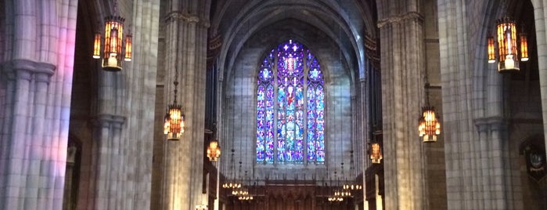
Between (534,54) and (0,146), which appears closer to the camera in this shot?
(0,146)

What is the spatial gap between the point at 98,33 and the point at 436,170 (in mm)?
18673

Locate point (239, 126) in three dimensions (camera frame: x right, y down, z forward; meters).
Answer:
(-2.75, 1.72, 52.22)

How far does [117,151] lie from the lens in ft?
63.3

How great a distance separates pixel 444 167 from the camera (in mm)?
30469

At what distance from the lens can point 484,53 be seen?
19969 mm

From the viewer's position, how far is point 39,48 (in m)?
14.5

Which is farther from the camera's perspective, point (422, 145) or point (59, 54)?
point (422, 145)

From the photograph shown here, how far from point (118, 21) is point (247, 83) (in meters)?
36.2

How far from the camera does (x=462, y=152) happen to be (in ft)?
66.5

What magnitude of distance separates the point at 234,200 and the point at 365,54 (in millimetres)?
14965

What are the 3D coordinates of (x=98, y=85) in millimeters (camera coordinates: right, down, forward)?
(-5170, -568, 19391)

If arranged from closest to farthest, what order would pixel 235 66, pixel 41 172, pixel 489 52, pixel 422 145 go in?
pixel 41 172 < pixel 489 52 < pixel 422 145 < pixel 235 66

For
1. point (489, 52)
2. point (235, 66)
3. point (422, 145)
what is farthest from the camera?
point (235, 66)

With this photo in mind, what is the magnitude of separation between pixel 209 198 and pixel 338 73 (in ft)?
57.3

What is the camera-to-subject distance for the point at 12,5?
15172 mm

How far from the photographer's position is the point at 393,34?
33.0 m

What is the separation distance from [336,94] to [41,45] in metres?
39.7

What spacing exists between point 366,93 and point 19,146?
1362 inches

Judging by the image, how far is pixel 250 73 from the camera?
5322 centimetres

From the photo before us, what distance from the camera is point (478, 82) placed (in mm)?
20078

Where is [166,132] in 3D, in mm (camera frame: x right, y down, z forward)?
(-4174, 1051, 25484)

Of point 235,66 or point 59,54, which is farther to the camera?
point 235,66
